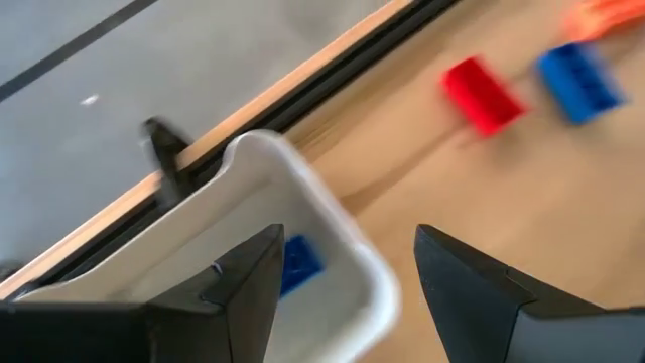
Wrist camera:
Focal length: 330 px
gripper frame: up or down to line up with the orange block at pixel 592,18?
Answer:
Up.
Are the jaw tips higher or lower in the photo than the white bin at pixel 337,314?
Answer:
Higher.
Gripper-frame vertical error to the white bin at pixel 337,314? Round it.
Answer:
12 cm down.
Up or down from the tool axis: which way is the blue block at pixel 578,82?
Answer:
Up.
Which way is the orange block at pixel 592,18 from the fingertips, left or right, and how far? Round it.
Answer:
22 cm right.
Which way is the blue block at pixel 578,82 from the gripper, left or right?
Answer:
Right.
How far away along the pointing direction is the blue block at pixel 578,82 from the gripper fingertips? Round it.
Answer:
18 cm.
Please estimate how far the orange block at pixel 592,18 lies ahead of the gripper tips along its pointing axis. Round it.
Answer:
21 cm.
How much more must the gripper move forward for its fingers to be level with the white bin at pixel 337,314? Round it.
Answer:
10 cm.
